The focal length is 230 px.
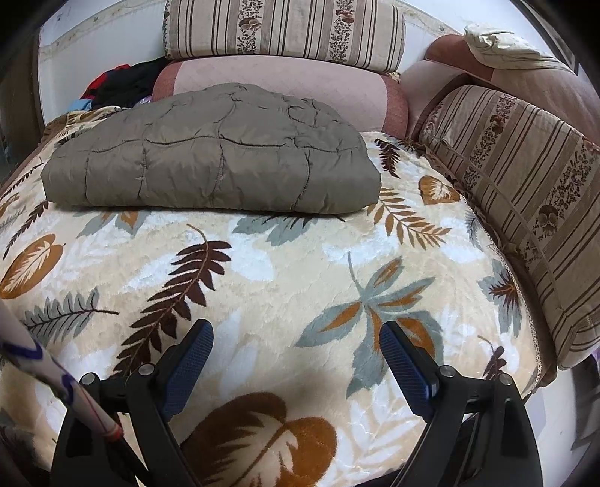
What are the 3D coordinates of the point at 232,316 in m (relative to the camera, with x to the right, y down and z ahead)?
(-0.055, 0.050, 0.189)

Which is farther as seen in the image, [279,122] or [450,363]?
[279,122]

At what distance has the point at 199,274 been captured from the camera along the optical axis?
21.2cm

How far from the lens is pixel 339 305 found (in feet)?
0.710

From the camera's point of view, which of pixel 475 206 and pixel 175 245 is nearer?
pixel 175 245

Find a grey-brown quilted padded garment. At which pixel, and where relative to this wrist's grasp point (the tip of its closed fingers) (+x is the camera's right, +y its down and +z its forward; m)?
(213, 157), offset (-0.091, -0.146, 0.094)

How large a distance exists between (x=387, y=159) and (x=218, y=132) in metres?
0.387

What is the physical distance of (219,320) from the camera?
7.25 inches

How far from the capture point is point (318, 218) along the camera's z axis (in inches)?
11.94

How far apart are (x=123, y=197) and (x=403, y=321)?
355mm

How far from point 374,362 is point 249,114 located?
313 millimetres

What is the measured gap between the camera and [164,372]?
69 millimetres

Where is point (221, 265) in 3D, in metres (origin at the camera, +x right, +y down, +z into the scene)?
(-0.076, 0.006, 0.226)

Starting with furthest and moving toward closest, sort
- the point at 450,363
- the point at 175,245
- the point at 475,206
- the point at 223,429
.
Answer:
the point at 475,206 → the point at 175,245 → the point at 450,363 → the point at 223,429

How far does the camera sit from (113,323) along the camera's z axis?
0.156 m

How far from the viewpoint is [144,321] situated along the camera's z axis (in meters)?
0.166

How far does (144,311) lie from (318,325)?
15.9 cm

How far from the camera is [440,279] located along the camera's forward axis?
248mm
